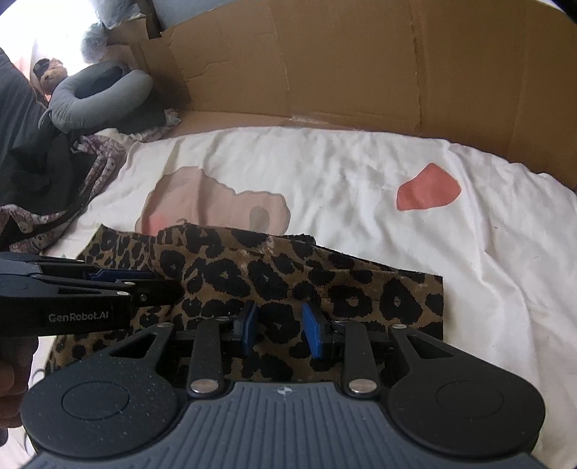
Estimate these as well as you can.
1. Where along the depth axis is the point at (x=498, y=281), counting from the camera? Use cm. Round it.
15
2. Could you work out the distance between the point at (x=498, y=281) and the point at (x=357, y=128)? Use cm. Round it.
27
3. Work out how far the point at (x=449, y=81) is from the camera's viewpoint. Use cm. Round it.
21
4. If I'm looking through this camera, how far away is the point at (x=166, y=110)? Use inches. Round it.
21
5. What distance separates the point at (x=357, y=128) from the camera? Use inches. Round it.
13
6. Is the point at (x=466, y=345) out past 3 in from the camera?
Yes
